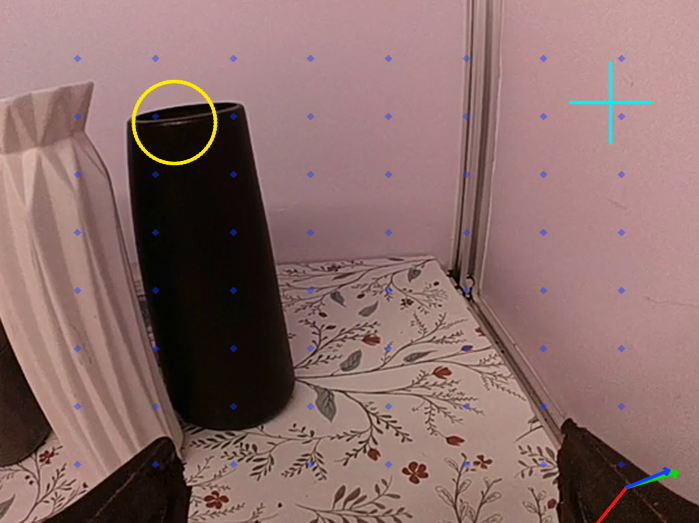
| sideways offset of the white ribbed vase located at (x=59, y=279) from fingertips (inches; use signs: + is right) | -5.4 |
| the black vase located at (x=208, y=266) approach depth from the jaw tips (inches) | 5.8 |
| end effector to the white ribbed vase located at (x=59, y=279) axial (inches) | 3.1 |
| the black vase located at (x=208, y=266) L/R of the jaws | left |
